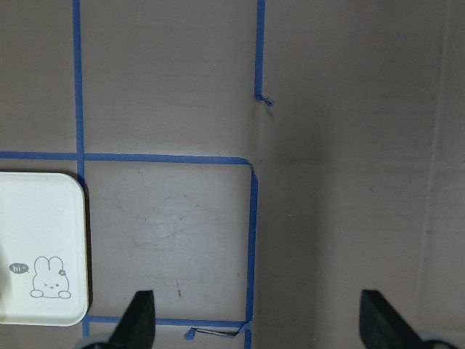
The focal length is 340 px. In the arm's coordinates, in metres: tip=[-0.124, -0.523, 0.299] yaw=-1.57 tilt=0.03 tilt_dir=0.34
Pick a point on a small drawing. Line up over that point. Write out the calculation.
Small drawing: pixel (51, 283)
Spot straight below the gripper: (247, 198)
Offset right in the picture ~ -0.286 m
Offset up in the picture ~ -0.118 m
Picture right, in the arm's axes = (cos(yaw), sin(yaw)) = (cos(-1.57), sin(-1.57)) = (0.001, -1.000)
Picture up, in the arm's axes = (-sin(yaw), cos(yaw)) = (1.000, 0.001)
Move = offset right * picture right + offset up * picture up = -0.286 * (0.001, -1.000) + (-0.118) * (1.000, 0.001) = (-0.118, 0.286) m
Target = tip + move = (-0.124, -0.523) + (-0.118, 0.286) = (-0.242, -0.237) m
Length of the move = sqrt((-0.118)**2 + 0.286**2) = 0.309 m
Lined up to begin with (within 0.02 m)? 0.309 >= 0.02, so no
